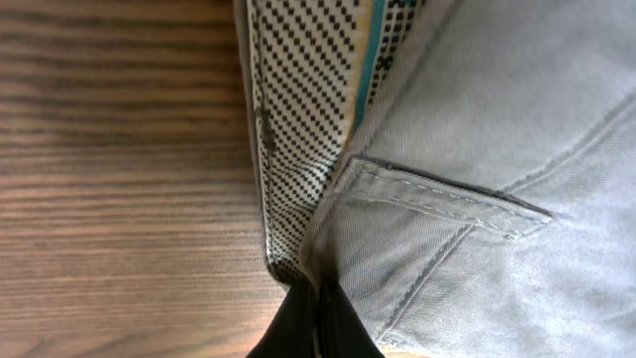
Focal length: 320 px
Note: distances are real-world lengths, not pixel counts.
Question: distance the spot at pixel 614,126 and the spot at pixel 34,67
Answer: 4.8 inches

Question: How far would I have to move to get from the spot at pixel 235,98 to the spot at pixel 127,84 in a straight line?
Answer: 0.8 inches

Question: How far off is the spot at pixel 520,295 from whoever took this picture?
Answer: 4.3 inches

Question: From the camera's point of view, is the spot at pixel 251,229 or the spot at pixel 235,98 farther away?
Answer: The spot at pixel 251,229

